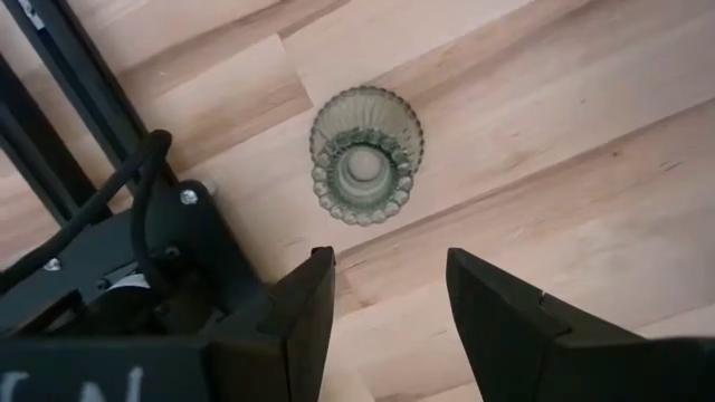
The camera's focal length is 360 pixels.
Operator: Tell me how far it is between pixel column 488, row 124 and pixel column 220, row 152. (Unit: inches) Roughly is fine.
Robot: 7 in
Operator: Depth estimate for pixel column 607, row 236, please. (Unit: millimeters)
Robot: 237 mm
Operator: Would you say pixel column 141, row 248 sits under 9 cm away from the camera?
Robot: nope
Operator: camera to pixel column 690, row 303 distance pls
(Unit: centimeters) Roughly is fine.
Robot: 25 cm
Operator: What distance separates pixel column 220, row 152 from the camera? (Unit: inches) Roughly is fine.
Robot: 9 in
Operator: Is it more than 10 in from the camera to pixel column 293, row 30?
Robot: nope
